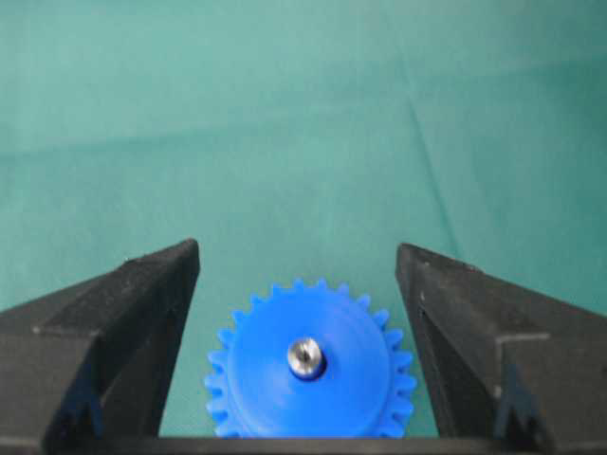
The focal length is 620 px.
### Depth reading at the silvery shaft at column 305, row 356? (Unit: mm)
About 217 mm

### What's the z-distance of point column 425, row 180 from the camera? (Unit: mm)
About 309 mm

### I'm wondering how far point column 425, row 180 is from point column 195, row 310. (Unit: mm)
About 130 mm

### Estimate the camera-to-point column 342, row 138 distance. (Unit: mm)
About 324 mm

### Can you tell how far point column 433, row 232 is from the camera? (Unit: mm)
About 295 mm

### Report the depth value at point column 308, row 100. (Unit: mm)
About 337 mm

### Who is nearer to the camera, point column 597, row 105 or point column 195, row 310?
Point column 195, row 310

